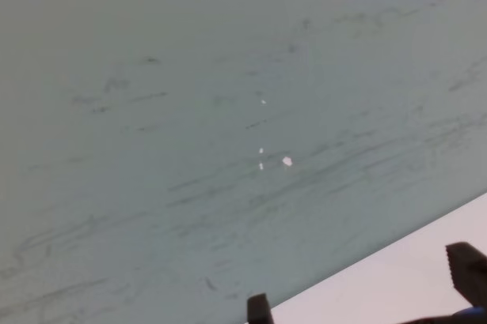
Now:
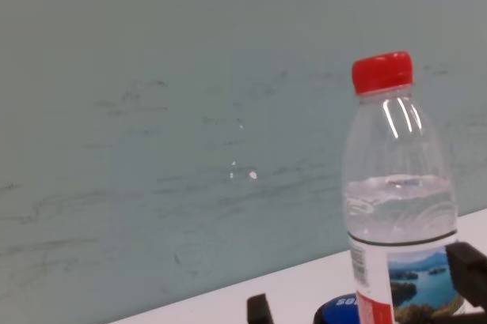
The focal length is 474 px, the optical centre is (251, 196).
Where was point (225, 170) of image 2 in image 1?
[252, 161]
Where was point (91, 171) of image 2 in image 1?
[81, 194]
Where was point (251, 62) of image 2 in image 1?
[264, 14]
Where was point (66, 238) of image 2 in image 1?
[65, 285]
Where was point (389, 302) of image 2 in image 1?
out of view
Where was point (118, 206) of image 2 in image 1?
[124, 232]
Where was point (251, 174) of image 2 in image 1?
[285, 160]
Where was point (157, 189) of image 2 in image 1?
[170, 201]
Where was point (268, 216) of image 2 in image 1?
[312, 210]
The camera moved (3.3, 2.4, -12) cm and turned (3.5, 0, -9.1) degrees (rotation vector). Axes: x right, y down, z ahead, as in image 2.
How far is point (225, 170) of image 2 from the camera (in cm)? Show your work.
Match in image 1: (252, 161)
Lens distortion: small
Without the rotation = (252, 161) rotated by (-3.5, 0, 9.1) degrees = (255, 190)
Disparity in x = 255 - 225 = 30 px
Pixels from centre = 255 - 251 = 4 px
Depth = (focal length * move right - pixels from centre * move ahead) / disparity = (474 * 3.3 - 4 * (-12)) / 30 = (1564.2 - (-48)) / 30 = 1612.2 / 30 = 53.7 cm
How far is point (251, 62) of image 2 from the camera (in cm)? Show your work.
Match in image 1: (264, 14)
Lens distortion: small
Without the rotation = (264, 14) rotated by (-3.5, 0, 9.1) degrees = (289, 51)
Disparity in x = 289 - 251 = 38 px
Pixels from centre = 289 - 251 = 38 px
Depth = (focal length * move right - pixels from centre * move ahead) / disparity = (474 * 3.3 - 38 * (-12)) / 38 = (1564.2 - (-456)) / 38 = 2020.2 / 38 = 53.2 cm
